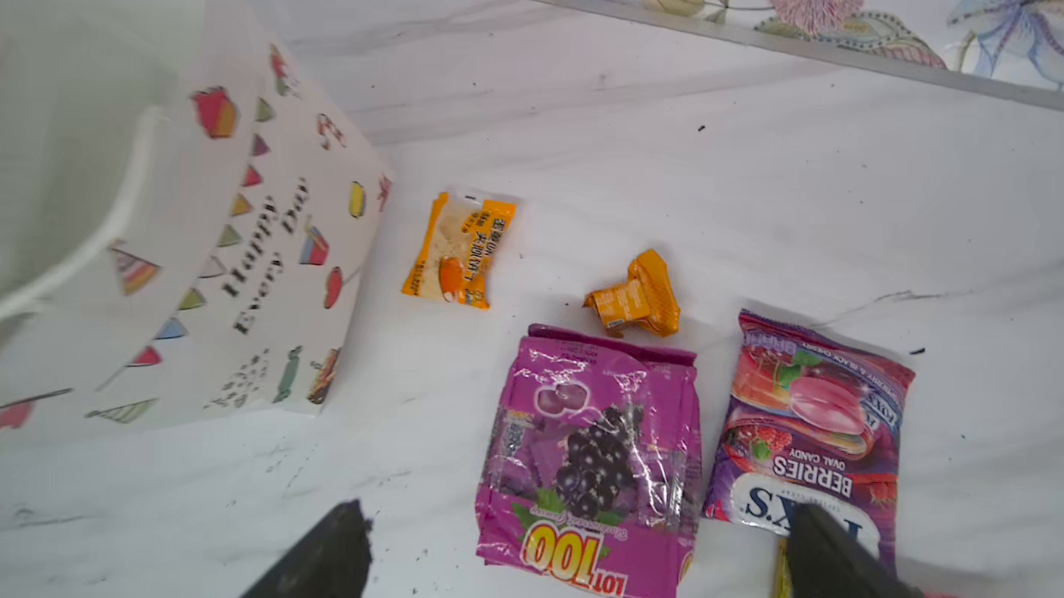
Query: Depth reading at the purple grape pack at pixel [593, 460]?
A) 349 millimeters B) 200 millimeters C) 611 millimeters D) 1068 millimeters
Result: A
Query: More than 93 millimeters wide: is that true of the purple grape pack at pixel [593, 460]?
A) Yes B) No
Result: A
